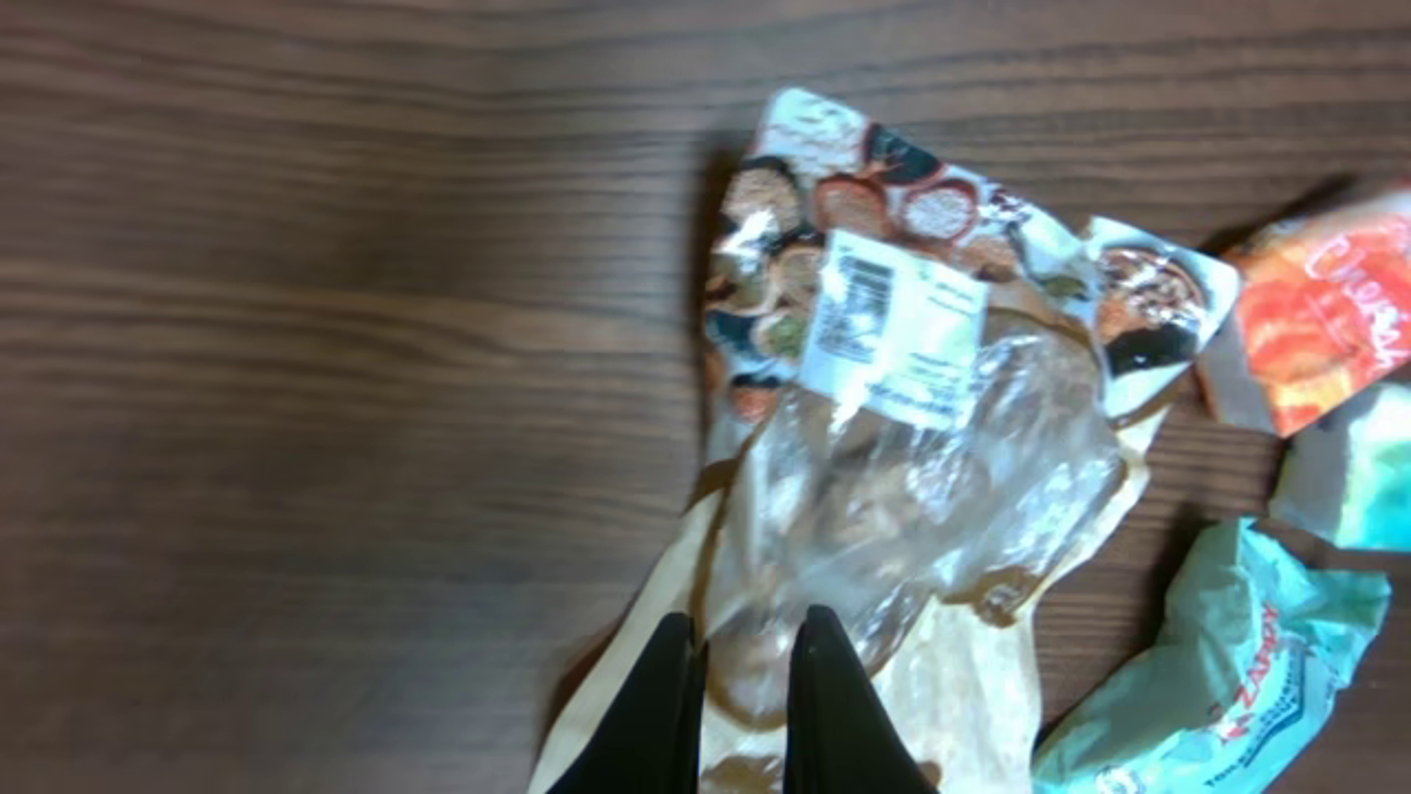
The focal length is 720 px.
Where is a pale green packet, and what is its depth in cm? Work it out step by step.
Position in the image: (1207, 713)
Edge pixels: (1158, 643), (1299, 749)
Size in the image = sqrt((1299 - 1158)**2 + (749 - 643)**2) = 176 px
True size ~ 5.3 cm
Depth = focal length * true size / size in the image = 720 * 5.3 / 176 = 21.7 cm
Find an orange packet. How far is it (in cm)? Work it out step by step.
Position in the image: (1310, 342)
Edge pixels: (1304, 219), (1304, 426)
Size in the image = 426 - 219 = 207 px
True size ~ 5.9 cm
Depth = focal length * true size / size in the image = 720 * 5.9 / 207 = 20.5 cm
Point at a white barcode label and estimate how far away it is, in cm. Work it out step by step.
Position in the image: (894, 334)
Edge pixels: (875, 408), (914, 254)
Size in the image = sqrt((914 - 875)**2 + (408 - 254)**2) = 159 px
True size ~ 3.8 cm
Depth = focal length * true size / size in the image = 720 * 3.8 / 159 = 17.2 cm
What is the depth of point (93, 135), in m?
0.167
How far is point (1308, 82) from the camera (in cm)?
21.4
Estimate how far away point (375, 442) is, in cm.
19.1
